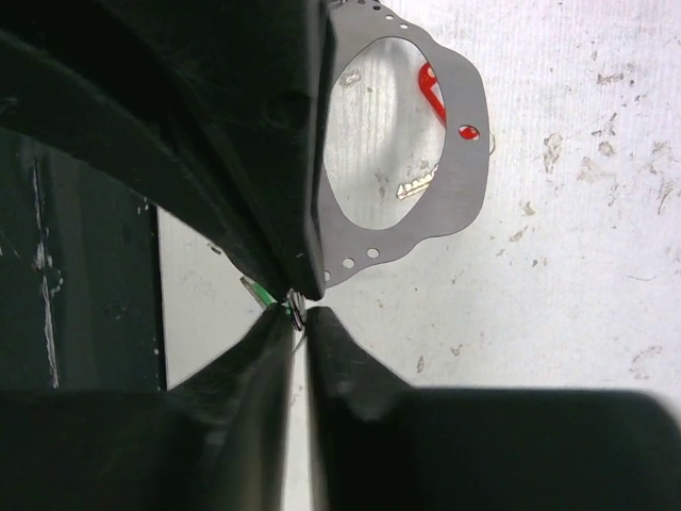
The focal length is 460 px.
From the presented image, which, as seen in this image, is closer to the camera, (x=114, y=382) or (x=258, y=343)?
(x=258, y=343)

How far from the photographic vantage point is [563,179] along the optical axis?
0.278 metres

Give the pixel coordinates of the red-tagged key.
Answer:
(432, 95)

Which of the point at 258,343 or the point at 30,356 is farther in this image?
the point at 30,356

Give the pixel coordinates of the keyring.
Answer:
(455, 192)

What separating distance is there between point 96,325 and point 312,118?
0.242 m

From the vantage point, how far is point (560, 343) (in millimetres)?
299

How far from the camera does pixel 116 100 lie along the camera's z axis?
0.211 ft

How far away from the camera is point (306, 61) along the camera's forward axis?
64 mm

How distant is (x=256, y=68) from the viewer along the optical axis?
0.208 feet

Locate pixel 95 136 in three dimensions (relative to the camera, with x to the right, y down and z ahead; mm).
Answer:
(-39, -19, 71)

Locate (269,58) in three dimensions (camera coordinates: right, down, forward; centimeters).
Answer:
(-1.0, -2.7, 6.2)

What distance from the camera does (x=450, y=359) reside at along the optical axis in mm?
294

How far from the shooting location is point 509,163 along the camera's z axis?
272mm

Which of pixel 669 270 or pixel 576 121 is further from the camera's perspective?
pixel 669 270

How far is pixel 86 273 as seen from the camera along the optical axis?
10.16 inches

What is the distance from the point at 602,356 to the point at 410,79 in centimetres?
21.1

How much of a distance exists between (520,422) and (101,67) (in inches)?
2.53

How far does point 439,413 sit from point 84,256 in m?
0.271
